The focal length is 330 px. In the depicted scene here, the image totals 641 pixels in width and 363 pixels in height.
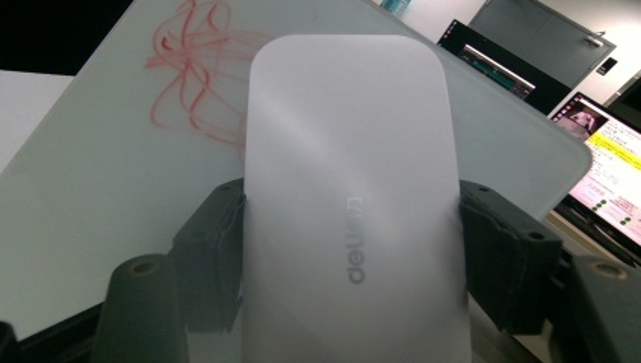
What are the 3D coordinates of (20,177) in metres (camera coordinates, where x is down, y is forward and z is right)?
(-0.002, 0.183, -0.168)

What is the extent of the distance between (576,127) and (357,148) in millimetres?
1724

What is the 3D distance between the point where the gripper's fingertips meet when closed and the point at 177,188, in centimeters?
8.4

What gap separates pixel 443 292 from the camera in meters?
0.083

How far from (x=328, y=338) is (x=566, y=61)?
4626 mm

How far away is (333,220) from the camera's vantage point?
87 mm

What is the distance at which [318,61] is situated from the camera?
10.1 centimetres

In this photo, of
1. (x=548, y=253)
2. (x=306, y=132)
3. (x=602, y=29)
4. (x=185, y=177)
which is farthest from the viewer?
(x=602, y=29)

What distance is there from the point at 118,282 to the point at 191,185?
9.4 centimetres

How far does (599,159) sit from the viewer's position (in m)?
1.368

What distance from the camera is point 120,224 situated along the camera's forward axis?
0.519 ft

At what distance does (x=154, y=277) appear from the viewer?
61mm

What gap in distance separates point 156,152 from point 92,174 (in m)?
0.040

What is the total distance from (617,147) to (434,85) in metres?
1.719

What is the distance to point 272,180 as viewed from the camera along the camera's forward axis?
9.0cm

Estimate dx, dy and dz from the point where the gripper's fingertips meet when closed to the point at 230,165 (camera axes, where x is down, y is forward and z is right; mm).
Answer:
(-13, 33, -48)

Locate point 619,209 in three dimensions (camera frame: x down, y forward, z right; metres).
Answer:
(0.117, 1.351, 1.239)

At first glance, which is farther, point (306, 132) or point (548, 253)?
point (306, 132)

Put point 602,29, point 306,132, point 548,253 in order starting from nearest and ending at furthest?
point 548,253 < point 306,132 < point 602,29

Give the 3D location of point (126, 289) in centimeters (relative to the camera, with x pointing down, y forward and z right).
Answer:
(1.9, 5.8, -3.4)

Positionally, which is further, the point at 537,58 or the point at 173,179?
the point at 537,58

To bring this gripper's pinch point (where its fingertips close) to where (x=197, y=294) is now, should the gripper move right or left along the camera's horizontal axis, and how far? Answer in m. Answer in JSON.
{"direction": "left", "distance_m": 0.036}

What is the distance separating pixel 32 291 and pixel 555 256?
22.4cm

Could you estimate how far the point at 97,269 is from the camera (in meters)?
0.157

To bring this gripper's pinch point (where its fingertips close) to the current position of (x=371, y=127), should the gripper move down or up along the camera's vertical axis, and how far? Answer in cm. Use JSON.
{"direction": "up", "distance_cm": 2.2}

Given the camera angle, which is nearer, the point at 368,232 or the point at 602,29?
the point at 368,232

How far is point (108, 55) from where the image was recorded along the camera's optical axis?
6.90 inches
